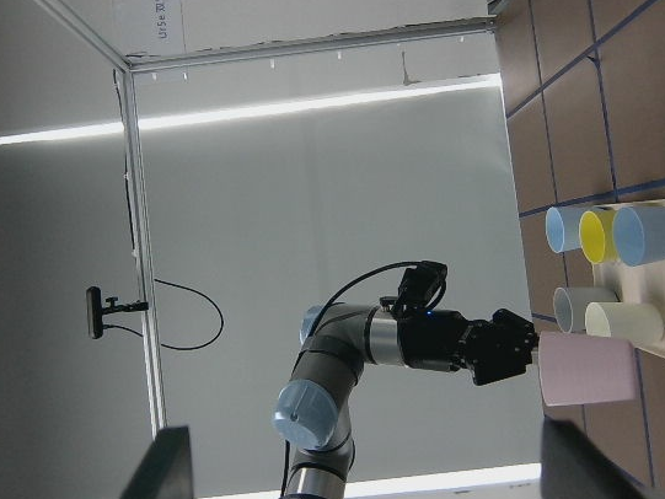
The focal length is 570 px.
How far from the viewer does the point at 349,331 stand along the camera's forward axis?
739 mm

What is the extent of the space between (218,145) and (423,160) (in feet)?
2.71

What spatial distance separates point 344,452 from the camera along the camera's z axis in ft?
2.38

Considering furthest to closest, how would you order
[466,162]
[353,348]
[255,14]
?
[255,14] > [466,162] > [353,348]

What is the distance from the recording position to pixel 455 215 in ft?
7.43

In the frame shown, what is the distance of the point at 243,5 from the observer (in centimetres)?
257.8

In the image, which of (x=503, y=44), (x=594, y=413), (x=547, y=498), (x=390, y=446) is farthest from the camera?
(x=390, y=446)

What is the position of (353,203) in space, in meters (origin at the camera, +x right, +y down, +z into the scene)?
(0.082, -0.182, 2.251)

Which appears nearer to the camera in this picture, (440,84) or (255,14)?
(440,84)

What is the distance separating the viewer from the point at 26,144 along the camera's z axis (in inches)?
95.12

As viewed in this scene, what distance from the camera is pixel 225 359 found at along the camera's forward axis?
2.23 m

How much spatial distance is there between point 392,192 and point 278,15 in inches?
40.11

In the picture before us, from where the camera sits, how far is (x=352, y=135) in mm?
2269

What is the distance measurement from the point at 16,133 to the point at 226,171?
96.4 centimetres

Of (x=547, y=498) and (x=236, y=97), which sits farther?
(x=236, y=97)

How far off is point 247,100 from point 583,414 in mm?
1695

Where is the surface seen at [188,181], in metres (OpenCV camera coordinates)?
(-0.584, -0.277, 2.304)

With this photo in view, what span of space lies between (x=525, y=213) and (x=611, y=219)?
0.54m

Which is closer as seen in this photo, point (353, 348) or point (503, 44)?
point (353, 348)

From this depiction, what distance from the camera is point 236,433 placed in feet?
7.27

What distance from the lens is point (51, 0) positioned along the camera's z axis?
100.5 cm

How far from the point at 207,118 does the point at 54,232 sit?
2.688ft

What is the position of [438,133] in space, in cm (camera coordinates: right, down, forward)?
(41.9, -46.1, 226.2)
